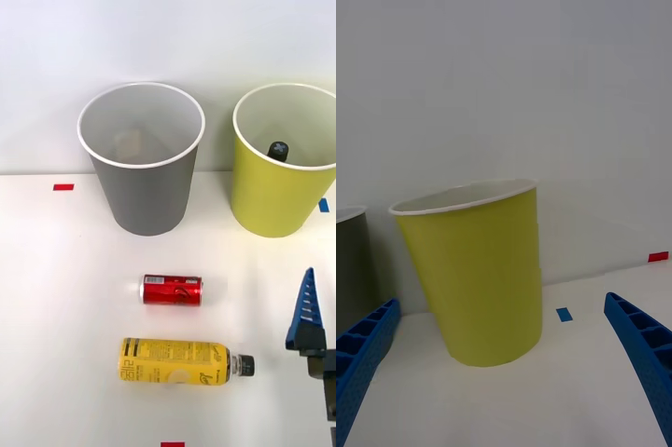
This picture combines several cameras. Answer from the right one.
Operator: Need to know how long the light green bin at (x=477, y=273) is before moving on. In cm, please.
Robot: 29.2 centimeters
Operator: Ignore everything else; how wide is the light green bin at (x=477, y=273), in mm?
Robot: 163 millimeters
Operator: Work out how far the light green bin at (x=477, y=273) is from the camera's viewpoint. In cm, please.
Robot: 32.8 centimeters
